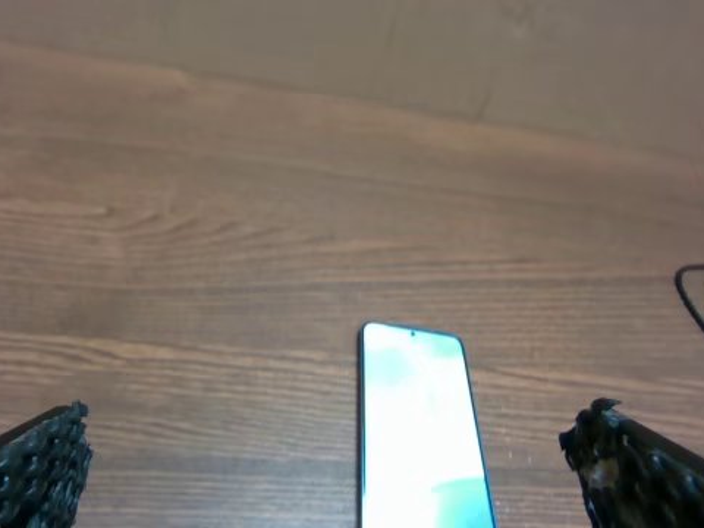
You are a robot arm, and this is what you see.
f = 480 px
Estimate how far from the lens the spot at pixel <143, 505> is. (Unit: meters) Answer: 0.231 meters.
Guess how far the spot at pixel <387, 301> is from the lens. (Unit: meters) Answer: 0.371 meters.
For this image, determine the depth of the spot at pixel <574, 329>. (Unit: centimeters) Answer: 40.2 centimeters.
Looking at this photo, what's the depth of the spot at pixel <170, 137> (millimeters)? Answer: 445 millimeters.
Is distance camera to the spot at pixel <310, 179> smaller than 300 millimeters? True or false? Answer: False.
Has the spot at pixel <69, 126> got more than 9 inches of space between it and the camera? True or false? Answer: True.
